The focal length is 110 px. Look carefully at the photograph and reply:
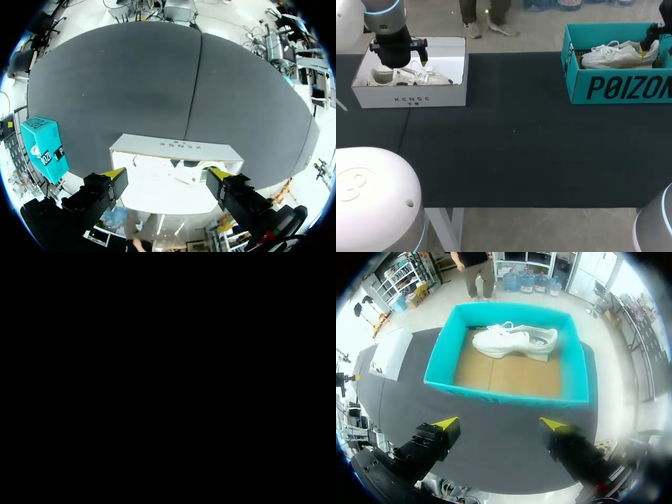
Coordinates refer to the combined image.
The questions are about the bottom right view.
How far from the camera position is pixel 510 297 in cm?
155.1

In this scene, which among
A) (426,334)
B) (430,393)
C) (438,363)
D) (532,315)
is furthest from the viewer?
(426,334)

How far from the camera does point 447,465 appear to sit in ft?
0.993

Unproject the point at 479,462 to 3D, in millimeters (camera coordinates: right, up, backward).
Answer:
(-74, -290, -308)

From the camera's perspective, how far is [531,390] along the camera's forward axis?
358 millimetres

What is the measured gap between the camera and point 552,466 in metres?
0.282

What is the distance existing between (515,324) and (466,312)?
190 millimetres

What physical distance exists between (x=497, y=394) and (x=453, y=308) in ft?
1.067

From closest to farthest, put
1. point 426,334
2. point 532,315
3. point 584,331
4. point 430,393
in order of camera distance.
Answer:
1. point 532,315
2. point 430,393
3. point 426,334
4. point 584,331

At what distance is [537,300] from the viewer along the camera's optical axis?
1.508 metres

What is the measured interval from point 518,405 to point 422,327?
2189 mm

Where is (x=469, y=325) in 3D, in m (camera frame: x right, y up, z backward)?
(-0.131, 0.228, -0.420)

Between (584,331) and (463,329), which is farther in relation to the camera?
(584,331)

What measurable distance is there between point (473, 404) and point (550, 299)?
221.0 centimetres

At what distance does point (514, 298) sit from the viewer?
5.032 feet

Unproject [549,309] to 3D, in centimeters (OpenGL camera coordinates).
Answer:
(15.5, 22.4, -27.8)

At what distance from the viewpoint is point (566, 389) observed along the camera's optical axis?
30.9 centimetres

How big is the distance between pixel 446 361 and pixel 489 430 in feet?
0.869

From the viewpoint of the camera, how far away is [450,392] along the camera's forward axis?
1.053 ft

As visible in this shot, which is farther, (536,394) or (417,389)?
(417,389)

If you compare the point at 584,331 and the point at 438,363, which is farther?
the point at 584,331

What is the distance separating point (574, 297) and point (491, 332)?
2728 millimetres

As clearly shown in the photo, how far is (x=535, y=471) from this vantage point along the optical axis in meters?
0.284
